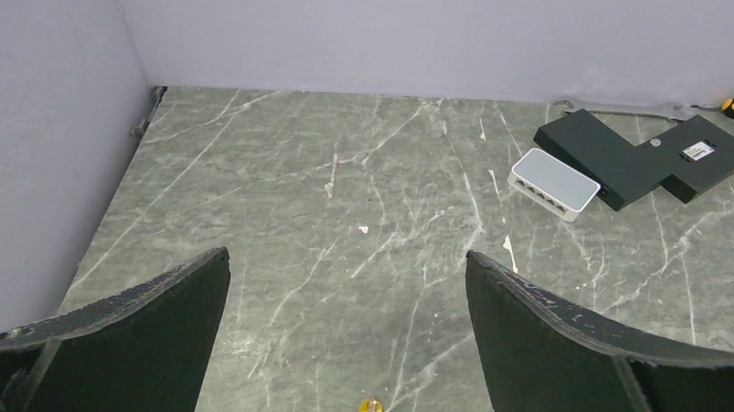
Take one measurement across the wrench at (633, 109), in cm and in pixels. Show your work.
Actual size ≈ 23.9 cm
Opposite edges: (553, 104), (695, 113)
Size in pixels = √((695 - 553)² + (113 - 104)²) = 142 px
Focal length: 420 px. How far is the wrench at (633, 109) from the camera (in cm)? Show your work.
Depth = focal length × actual size / size in pixels = 420 × 23.9 / 142 = 70.7 cm
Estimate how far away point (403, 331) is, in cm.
44.3
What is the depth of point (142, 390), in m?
0.090
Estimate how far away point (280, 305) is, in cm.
45.4
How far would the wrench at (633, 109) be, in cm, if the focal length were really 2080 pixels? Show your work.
Depth = focal length × actual size / size in pixels = 2080 × 23.9 / 142 = 350.1 cm
